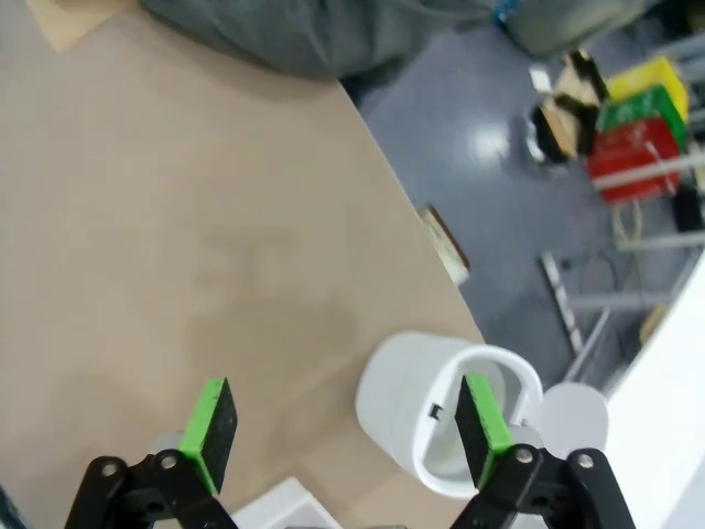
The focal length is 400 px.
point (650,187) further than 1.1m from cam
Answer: Yes
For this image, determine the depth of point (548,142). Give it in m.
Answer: About 1.55m from the camera.
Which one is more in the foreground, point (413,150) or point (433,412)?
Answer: It's point (433,412).
